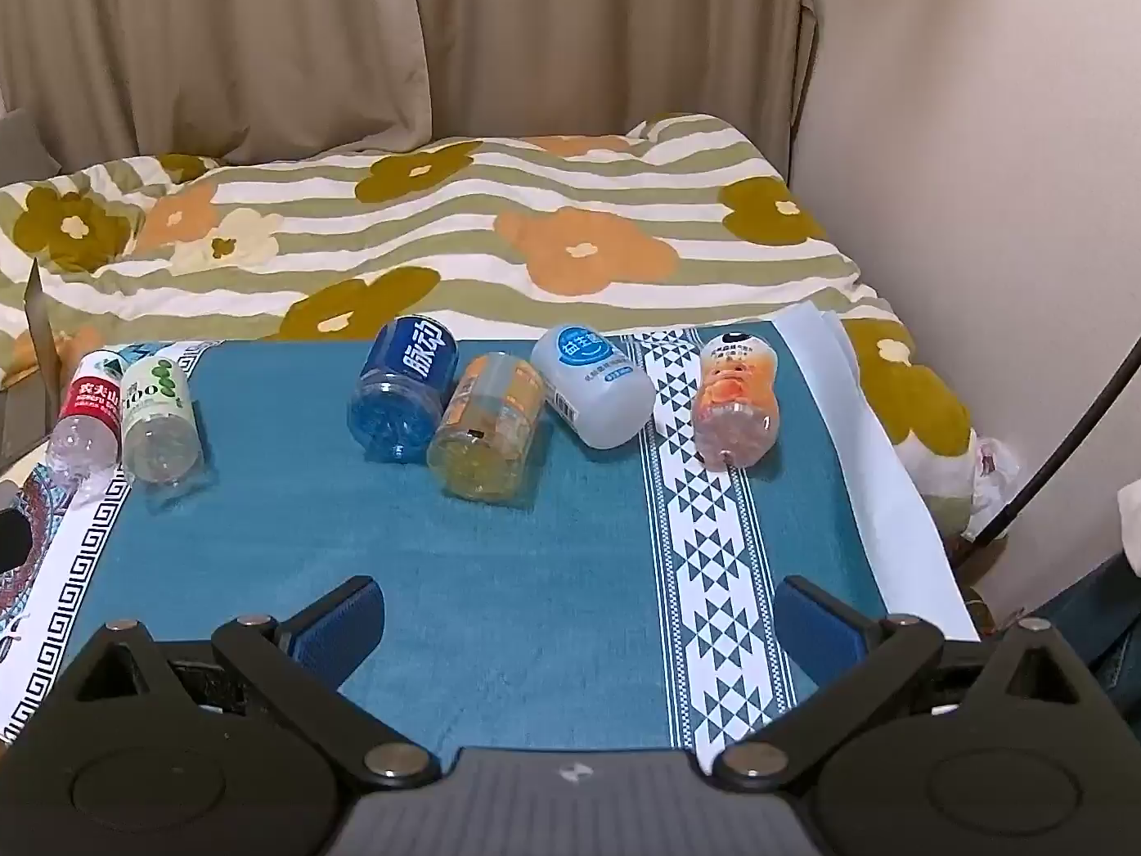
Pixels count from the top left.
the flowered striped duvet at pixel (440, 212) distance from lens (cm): 96.4
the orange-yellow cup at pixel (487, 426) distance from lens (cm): 35.1
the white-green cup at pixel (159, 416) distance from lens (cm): 35.5
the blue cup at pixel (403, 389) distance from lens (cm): 37.0
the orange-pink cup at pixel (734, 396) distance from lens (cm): 37.1
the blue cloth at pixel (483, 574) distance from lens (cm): 34.7
